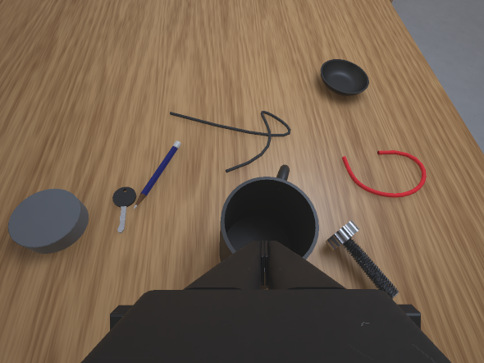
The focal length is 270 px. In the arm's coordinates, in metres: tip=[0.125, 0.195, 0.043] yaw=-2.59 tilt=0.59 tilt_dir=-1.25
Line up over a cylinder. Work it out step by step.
Cylinder: at (48, 221)
Going straight down, the gripper lands at: (254, 269)
Gap right in the picture: about -0.194 m
Gap up in the picture: about 0.051 m
Picture right, in the arm's axes = (cos(yaw), sin(yaw)) = (cos(-2.59), sin(-2.59)) = (-0.852, -0.524)
Picture up, in the arm's axes = (-sin(yaw), cos(yaw)) = (0.524, -0.852)
Move = gap right * picture right + gap up * picture up = -0.194 * (-0.852, -0.524) + 0.051 * (0.524, -0.852) = (0.192, 0.058) m
Goal = tip + move = (0.125, 0.195) + (0.192, 0.058) = (0.317, 0.253) m
Distance to move = sqrt(0.192^2 + 0.058^2) = 0.201 m
Lined up to begin with (within 0.02 m)? 0.201 >= 0.02, so no
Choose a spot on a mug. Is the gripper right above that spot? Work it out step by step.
Mug: at (268, 216)
Going straight down, the gripper lands at: (254, 269)
Gap right in the picture: about 0.024 m
Gap up in the picture: about 0.074 m
Picture right, in the arm's axes = (cos(yaw), sin(yaw)) = (cos(-2.59), sin(-2.59)) = (-0.852, -0.524)
Picture up, in the arm's axes = (-sin(yaw), cos(yaw)) = (0.524, -0.852)
Move = gap right * picture right + gap up * picture up = 0.024 * (-0.852, -0.524) + 0.074 * (0.524, -0.852) = (0.018, -0.076) m
Goal = tip + move = (0.125, 0.195) + (0.018, -0.076) = (0.143, 0.119) m
Distance to move = sqrt(0.018^2 + (-0.076)^2) = 0.078 m
Lined up (within 0.02 m)? 0.078 >= 0.02, so no
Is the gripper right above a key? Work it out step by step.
Key: at (124, 203)
Going straight down, the gripper lands at: (254, 269)
Gap right in the picture: about -0.137 m
Gap up in the picture: about 0.083 m
Picture right, in the arm's axes = (cos(yaw), sin(yaw)) = (cos(-2.59), sin(-2.59)) = (-0.852, -0.524)
Picture up, in the arm's axes = (-sin(yaw), cos(yaw)) = (0.524, -0.852)
Move = gap right * picture right + gap up * picture up = -0.137 * (-0.852, -0.524) + 0.083 * (0.524, -0.852) = (0.160, 0.001) m
Goal = tip + move = (0.125, 0.195) + (0.160, 0.001) = (0.285, 0.196) m
Distance to move = sqrt(0.160^2 + 0.001^2) = 0.160 m
Lined up (within 0.02 m)? 0.160 >= 0.02, so no
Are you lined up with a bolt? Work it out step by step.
Bolt: at (361, 258)
Going straight down, the gripper lands at: (254, 269)
Gap right in the picture: about 0.121 m
Gap up in the picture: about 0.027 m
Picture right, in the arm's axes = (cos(yaw), sin(yaw)) = (cos(-2.59), sin(-2.59)) = (-0.852, -0.524)
Picture up, in the arm's axes = (-sin(yaw), cos(yaw)) = (0.524, -0.852)
Move = gap right * picture right + gap up * picture up = 0.121 * (-0.852, -0.524) + 0.027 * (0.524, -0.852) = (-0.089, -0.086) m
Goal = tip + move = (0.125, 0.195) + (-0.089, -0.086) = (0.036, 0.109) m
Distance to move = sqrt((-0.089)^2 + (-0.086)^2) = 0.124 m
Lined up (within 0.02 m)? 0.124 >= 0.02, so no
